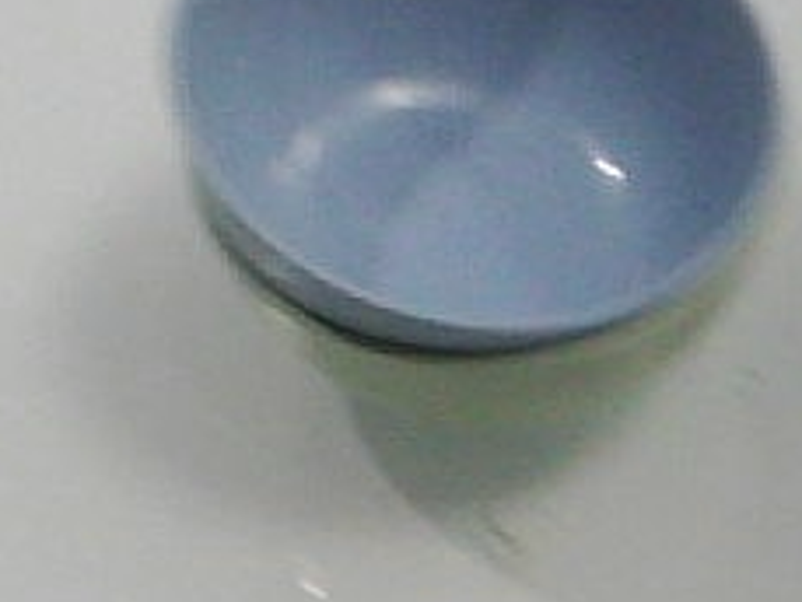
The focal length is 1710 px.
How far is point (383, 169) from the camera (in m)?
0.427
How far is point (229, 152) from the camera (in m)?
0.393
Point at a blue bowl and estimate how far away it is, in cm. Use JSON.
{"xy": [478, 96], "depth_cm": 43.4}
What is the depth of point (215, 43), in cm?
39.0
